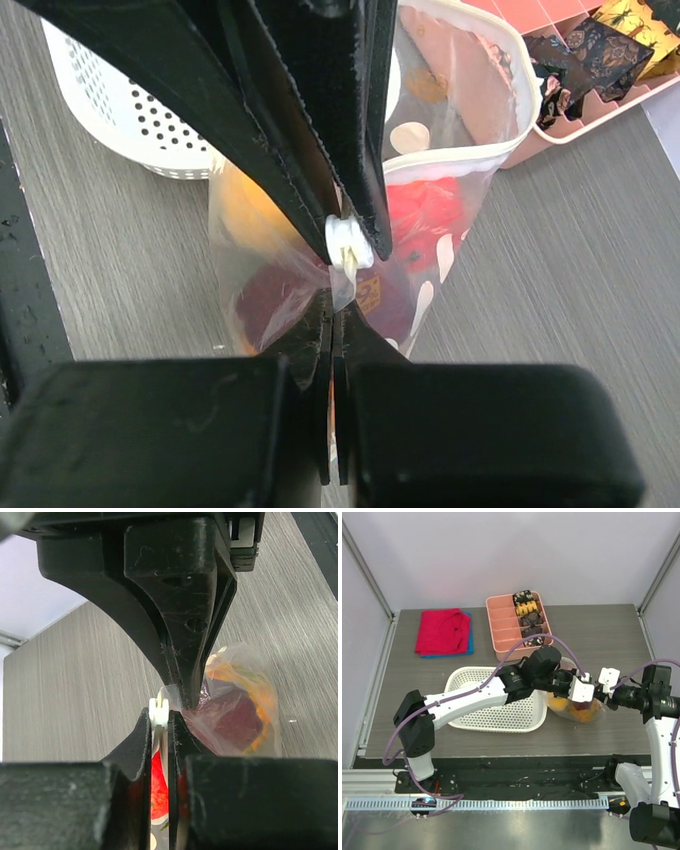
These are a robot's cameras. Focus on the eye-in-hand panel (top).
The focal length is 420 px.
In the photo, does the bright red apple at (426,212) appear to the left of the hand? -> No.
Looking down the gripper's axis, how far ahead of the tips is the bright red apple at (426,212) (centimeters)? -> Approximately 3.0 cm.
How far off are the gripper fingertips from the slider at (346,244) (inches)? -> approx 1.8 in
